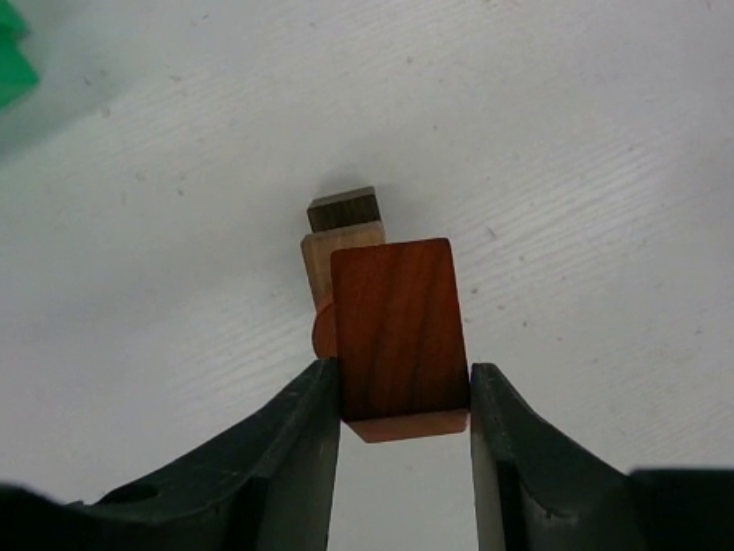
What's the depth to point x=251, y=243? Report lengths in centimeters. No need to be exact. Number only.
30
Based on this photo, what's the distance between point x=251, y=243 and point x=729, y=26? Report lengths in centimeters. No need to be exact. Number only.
25
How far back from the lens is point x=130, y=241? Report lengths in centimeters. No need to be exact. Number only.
30
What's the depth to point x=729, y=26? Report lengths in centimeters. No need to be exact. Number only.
28
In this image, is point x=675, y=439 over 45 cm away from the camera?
no
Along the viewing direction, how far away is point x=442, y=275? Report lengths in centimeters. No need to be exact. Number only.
15
